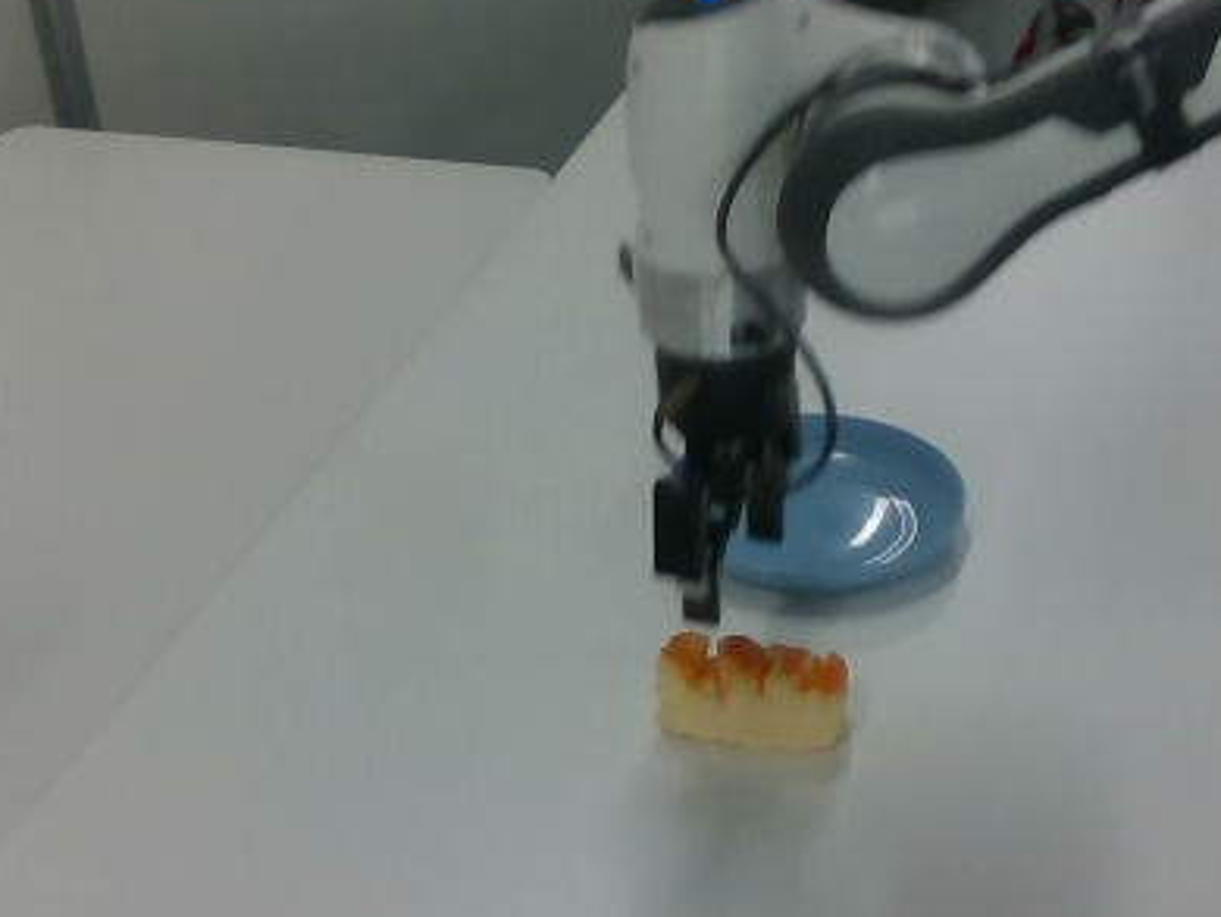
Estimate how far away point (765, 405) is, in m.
0.994
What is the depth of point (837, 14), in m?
0.888
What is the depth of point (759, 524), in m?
1.125
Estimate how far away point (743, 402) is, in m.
0.989
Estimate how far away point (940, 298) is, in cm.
84.7
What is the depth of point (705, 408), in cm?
99.4
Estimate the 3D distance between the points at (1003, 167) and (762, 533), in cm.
35.6
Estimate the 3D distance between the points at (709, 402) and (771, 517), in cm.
14.7
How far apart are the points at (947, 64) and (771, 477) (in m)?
0.293
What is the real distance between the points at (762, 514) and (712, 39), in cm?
32.6
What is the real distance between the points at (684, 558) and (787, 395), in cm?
10.3
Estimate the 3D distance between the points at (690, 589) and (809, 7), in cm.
31.6
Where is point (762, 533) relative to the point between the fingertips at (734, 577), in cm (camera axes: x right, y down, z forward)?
2.0, -2.6, 2.9
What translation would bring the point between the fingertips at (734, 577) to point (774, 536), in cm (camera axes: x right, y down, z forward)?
2.7, -2.4, 2.5
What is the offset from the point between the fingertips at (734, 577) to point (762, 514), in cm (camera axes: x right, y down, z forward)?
1.9, -3.7, 2.1
